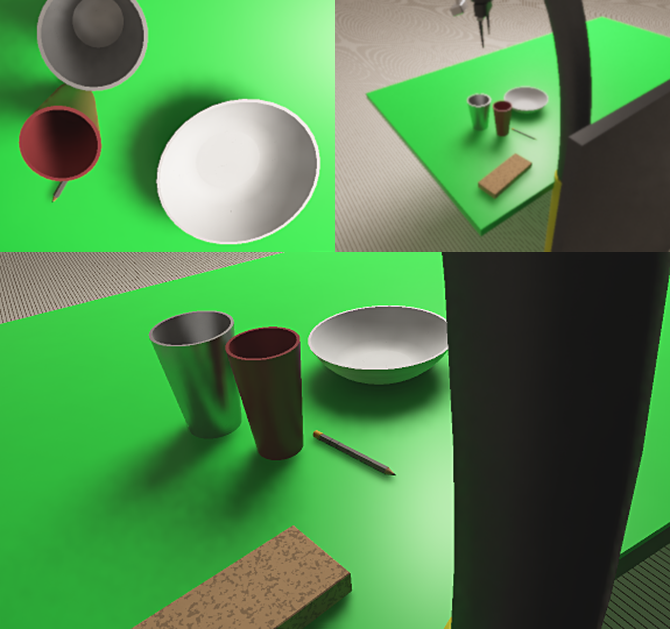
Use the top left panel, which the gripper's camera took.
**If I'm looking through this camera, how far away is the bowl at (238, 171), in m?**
0.461 meters.

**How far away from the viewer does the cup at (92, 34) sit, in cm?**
38.3 centimeters.

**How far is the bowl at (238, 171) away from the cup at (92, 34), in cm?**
22.8 centimeters.

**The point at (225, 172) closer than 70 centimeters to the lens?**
Yep.

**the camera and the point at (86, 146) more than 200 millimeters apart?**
Yep.

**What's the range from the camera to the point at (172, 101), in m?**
0.424 meters.

